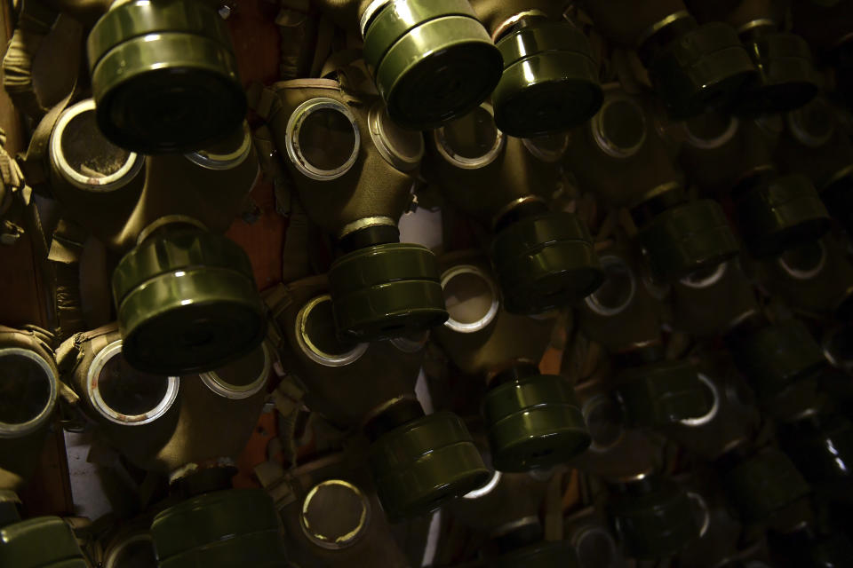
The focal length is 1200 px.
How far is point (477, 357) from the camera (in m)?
1.117
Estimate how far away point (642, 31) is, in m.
1.166
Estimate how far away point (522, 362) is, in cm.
112.0
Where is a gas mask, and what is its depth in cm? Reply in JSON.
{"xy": [163, 238], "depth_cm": 88.9}
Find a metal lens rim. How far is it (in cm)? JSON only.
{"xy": [74, 173], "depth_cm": 91.6}
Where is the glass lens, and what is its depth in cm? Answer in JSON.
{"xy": [130, 388], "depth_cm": 96.3}
